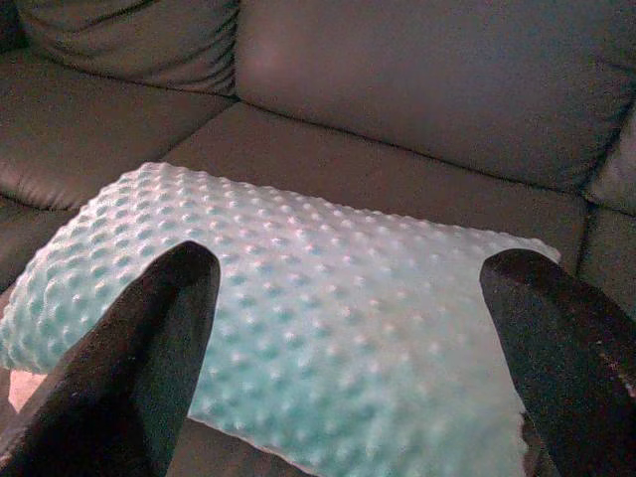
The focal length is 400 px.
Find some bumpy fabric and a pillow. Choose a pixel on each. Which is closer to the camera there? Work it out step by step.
Bumpy fabric: pixel (354, 362), depth ~ 23.2 cm
Pillow: pixel (195, 52), depth ~ 63.1 cm
Compare the depths: 23.2 < 63.1
Answer: bumpy fabric
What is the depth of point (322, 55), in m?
0.525
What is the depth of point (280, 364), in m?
0.238
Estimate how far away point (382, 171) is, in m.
0.502
